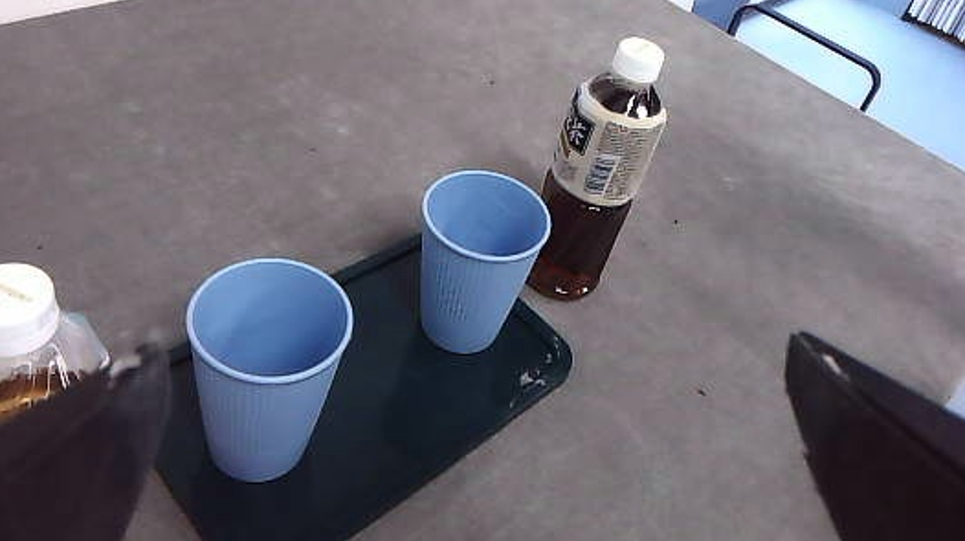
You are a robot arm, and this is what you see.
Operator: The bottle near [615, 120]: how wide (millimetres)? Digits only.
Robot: 63
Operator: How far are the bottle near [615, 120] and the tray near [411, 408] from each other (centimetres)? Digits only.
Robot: 22.8
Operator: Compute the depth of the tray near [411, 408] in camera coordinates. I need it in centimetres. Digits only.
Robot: 53.7
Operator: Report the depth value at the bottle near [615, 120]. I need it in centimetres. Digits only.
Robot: 54.1
